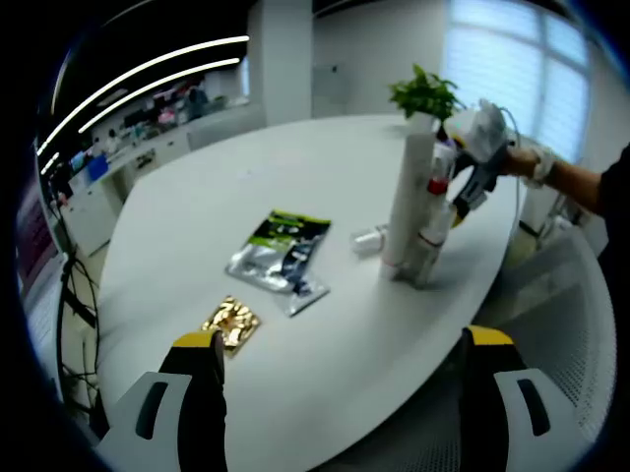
Tell me how far into the scene the white table at pixel (x=246, y=167) sits, measured from the camera. No need to be exact.
22 in

Tell me how far into the scene the gold packet at pixel (x=231, y=324) sits, measured from the camera. No need to be exact.
8 in

Tell me how far into the scene the tall white bottle at pixel (x=408, y=197) sits, measured from the camera. No need to be exact.
7 in

